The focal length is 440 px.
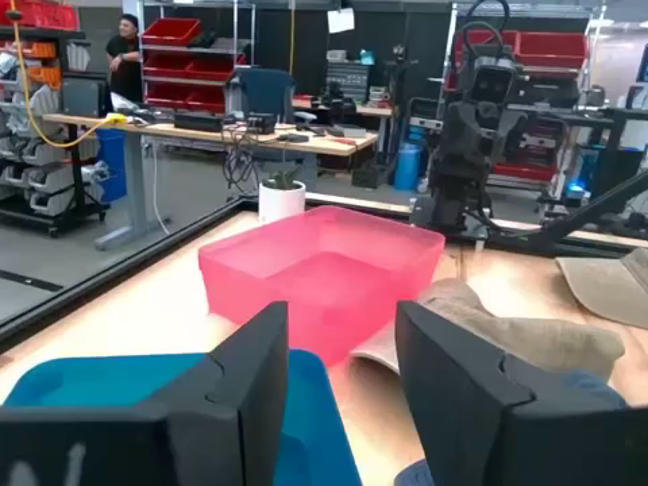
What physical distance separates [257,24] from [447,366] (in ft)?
16.915

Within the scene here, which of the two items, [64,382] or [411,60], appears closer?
[64,382]

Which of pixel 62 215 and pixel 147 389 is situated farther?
pixel 62 215

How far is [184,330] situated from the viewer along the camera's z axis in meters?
0.430

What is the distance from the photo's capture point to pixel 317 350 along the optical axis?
38.4 cm

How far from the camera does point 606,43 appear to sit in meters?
4.121

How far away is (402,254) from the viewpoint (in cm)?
57.6

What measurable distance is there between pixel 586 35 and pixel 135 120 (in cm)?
399.9

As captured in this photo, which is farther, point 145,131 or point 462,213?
point 145,131

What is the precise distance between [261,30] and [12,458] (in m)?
5.157

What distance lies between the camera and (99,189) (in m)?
3.230

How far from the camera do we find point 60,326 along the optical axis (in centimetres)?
41.5

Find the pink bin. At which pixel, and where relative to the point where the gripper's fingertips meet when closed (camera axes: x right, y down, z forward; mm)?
[321, 270], offset (-9, 17, 477)

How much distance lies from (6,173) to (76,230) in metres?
0.601

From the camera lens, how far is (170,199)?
3700 millimetres

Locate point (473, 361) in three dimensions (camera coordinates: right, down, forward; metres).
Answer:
(0.025, 0.020, 0.073)

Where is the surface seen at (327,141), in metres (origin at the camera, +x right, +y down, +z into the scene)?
(0.014, -0.505, 2.178)

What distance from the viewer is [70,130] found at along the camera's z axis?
9.255ft
